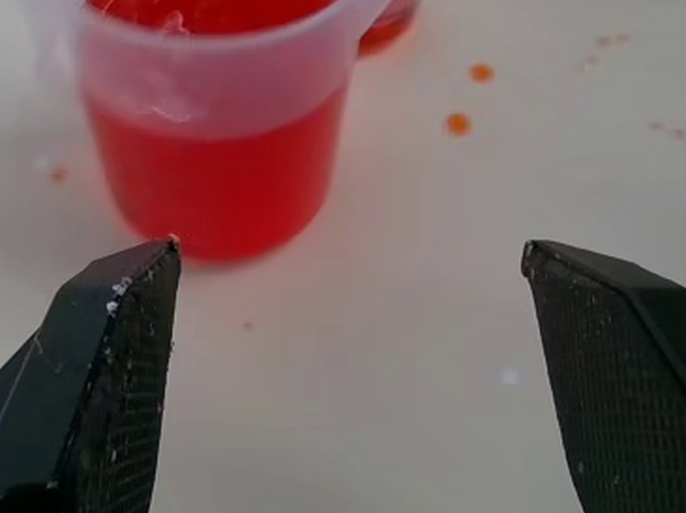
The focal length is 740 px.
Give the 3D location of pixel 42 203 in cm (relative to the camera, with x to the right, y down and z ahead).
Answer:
(-10.7, -1.9, 25.3)

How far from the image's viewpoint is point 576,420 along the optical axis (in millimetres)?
91

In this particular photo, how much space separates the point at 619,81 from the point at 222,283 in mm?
192

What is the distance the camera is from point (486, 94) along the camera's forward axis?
30.5 cm

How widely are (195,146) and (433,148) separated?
11.4 cm

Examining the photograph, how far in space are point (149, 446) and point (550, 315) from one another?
0.052 metres

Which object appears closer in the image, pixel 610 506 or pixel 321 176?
pixel 610 506

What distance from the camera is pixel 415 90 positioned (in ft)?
0.992

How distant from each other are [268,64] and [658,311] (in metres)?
0.130

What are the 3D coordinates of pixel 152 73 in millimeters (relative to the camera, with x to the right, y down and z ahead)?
(-48, -46, 181)

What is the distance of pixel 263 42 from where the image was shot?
176mm

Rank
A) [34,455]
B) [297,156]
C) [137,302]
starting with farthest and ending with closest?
1. [297,156]
2. [137,302]
3. [34,455]

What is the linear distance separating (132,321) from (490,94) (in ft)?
0.834

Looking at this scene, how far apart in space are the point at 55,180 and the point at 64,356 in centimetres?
21.0

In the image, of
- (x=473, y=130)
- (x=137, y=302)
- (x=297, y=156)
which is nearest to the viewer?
(x=137, y=302)

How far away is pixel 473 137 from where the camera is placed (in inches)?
11.49

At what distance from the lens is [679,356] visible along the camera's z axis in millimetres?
72

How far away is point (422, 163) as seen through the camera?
0.925ft

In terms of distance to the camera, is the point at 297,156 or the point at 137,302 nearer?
the point at 137,302

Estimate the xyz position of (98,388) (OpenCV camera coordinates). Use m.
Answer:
(-0.022, 0.012, 0.066)

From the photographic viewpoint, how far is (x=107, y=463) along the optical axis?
0.222 ft

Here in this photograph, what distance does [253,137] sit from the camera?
0.668 feet

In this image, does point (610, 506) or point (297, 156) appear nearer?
point (610, 506)
